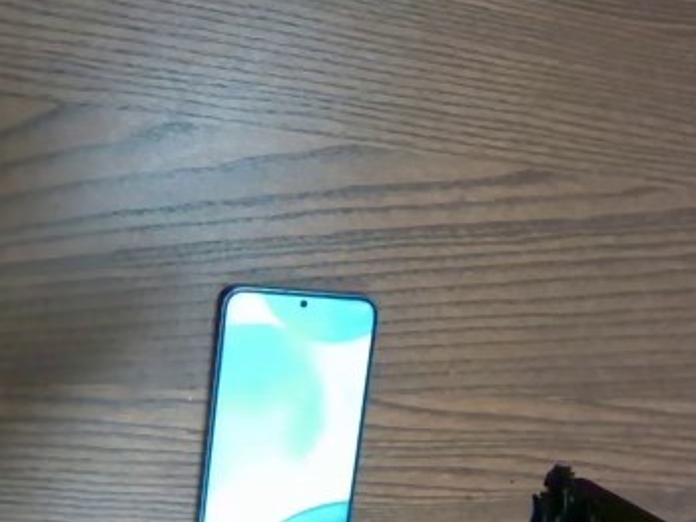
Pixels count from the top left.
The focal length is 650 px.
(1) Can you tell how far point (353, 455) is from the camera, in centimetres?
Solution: The camera is 31.6 centimetres from point (353, 455).
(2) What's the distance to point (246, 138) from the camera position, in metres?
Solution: Point (246, 138) sits about 0.286 metres away.
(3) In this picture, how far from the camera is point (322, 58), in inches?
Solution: 11.7 inches from the camera.
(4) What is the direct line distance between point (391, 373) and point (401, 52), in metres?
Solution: Approximately 0.154 metres.
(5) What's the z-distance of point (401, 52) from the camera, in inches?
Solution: It's about 12.3 inches away.
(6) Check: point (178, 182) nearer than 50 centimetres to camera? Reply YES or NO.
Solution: YES
